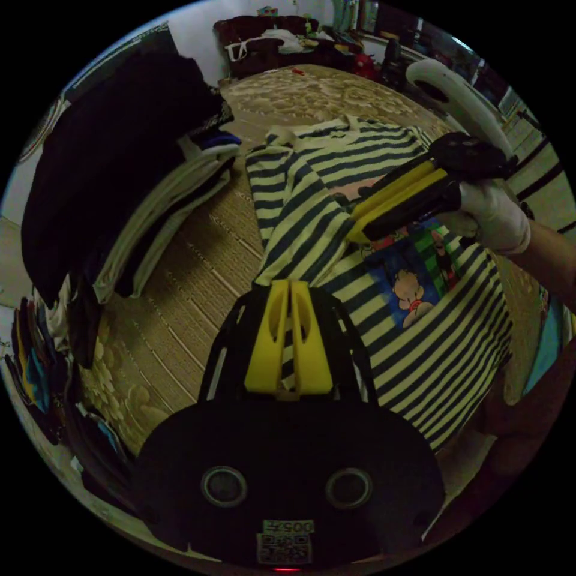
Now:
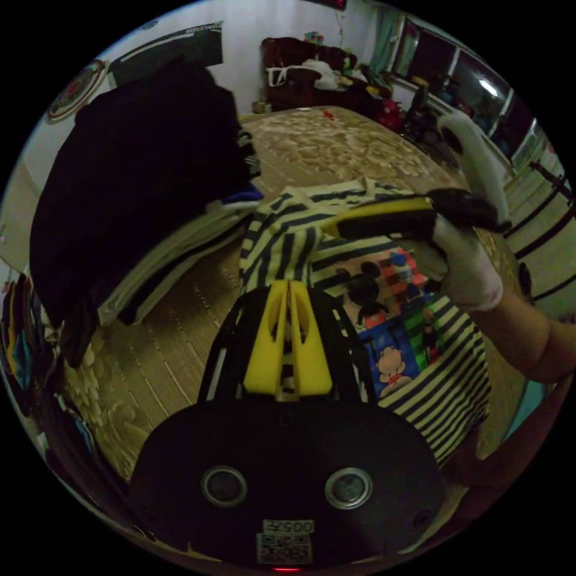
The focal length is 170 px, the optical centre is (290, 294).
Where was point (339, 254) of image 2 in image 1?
[335, 180]
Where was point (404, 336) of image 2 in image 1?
[417, 259]
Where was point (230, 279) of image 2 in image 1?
[222, 226]
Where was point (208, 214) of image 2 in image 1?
[188, 162]
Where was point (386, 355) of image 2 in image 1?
[402, 278]
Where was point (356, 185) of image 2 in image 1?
[338, 122]
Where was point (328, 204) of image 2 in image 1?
[313, 140]
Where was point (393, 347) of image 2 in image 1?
[408, 269]
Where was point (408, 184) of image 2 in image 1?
[392, 120]
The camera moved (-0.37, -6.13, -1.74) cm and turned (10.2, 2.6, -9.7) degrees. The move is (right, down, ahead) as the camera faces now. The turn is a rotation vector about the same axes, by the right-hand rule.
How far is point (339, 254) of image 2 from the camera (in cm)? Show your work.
Match in image 1: (335, 180)
Lens distortion: too large to triangulate
Estimated depth ≈ 32.5 cm
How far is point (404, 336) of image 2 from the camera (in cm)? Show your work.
Match in image 1: (417, 259)
Lens distortion: too large to triangulate
Estimated depth ≈ 27.8 cm
